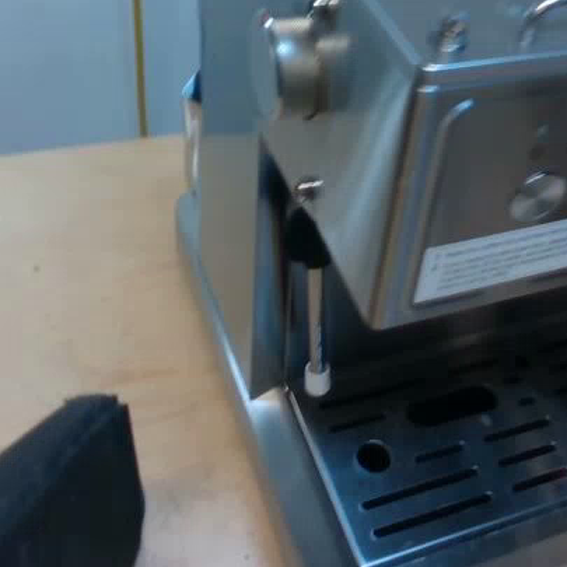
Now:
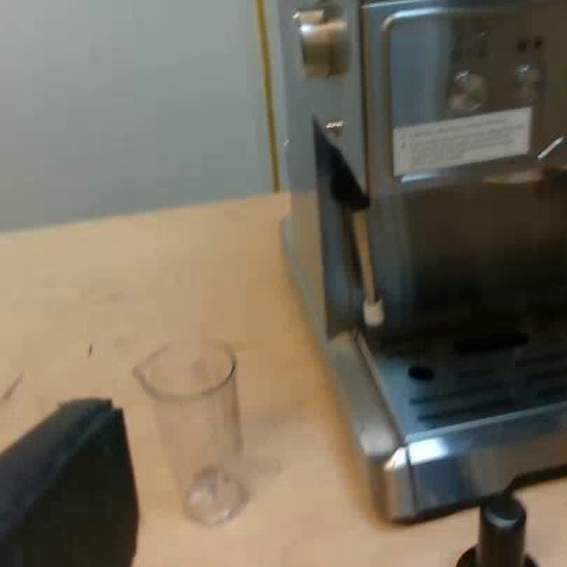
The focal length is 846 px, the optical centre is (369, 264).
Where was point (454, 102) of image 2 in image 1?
[516, 212]
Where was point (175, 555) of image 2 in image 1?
out of view
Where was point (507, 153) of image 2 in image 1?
[564, 264]
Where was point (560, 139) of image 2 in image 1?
out of view
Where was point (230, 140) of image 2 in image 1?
[80, 31]
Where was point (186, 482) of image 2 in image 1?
out of view
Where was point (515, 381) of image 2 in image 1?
[489, 466]
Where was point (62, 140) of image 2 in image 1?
out of view
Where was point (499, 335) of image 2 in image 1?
[462, 394]
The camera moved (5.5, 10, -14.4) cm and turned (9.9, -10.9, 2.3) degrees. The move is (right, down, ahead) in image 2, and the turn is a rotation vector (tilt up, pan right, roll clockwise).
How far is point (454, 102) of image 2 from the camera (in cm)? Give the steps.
Same point in image 1: (516, 212)
Lens distortion: small
Corrected for the turn = (516, 212) rotated by (-9.9, 10.9, -2.3) degrees = (692, 351)
Shift in y = 351 - 102 = 249 px
Pixels from centre = 351 - 264 = 87 px
Depth = (focal length · move down - pixels from centre · move ahead) / shift = (846 · 10 - 87 · (-14.4)) / 249 = (8460 - (-1252.8)) / 249 = 9712.8 / 249 = 39.0 cm
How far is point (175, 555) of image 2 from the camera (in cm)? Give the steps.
Same point in image 1: out of view, so can't triangulate
Estimated depth ≈ 50.9 cm
